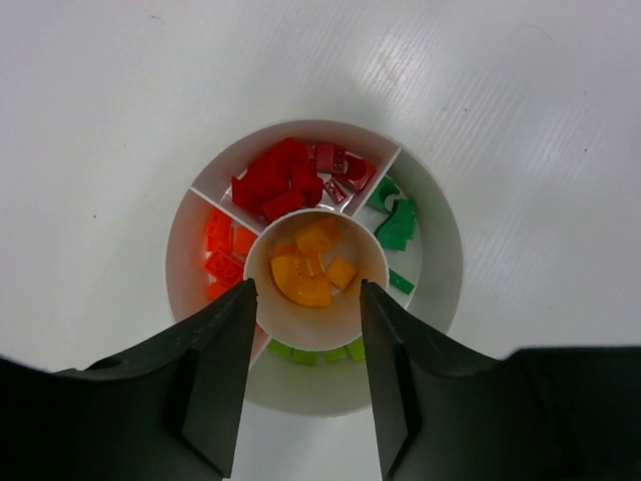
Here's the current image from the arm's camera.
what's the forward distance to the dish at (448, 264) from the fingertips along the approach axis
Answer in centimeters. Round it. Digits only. 4
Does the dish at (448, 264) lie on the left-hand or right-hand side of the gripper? right
